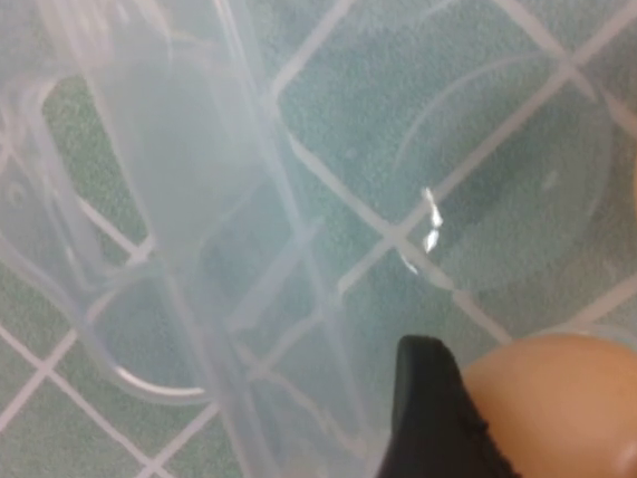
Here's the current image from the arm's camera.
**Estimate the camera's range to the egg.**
Roughly 10.4 cm from the viewpoint.

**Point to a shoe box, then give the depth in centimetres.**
No shoe box in view, so I can't say.

